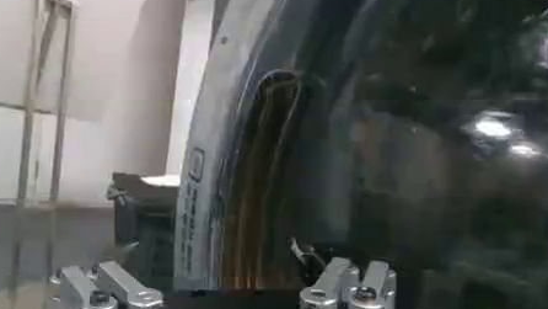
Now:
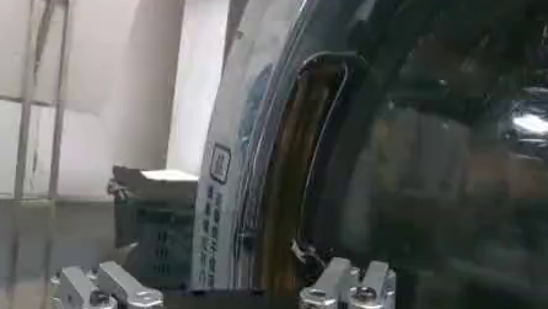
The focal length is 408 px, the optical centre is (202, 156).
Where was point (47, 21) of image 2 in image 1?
[50, 32]
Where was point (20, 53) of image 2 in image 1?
[23, 62]
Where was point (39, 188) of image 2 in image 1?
[41, 194]
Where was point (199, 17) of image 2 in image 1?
[197, 27]
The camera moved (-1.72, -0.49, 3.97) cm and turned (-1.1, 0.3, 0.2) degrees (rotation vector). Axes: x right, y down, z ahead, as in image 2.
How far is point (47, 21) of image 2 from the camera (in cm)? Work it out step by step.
Same point in image 1: (50, 32)
Lens distortion: small
Corrected for the turn = (50, 32) rotated by (1.1, -0.3, -0.2) degrees = (46, 24)
Disparity in y = 24 - 21 = 3 px, too small to triangulate
Depth by eye ≈ 134.8 cm
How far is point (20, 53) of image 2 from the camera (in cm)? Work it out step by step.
Same point in image 1: (23, 62)
Lens distortion: small
Corrected for the turn = (23, 62) rotated by (1.1, -0.3, -0.2) degrees = (19, 54)
Disparity in x = 19 - 20 = -1 px, too small to triangulate
Depth by eye ≈ 132.7 cm
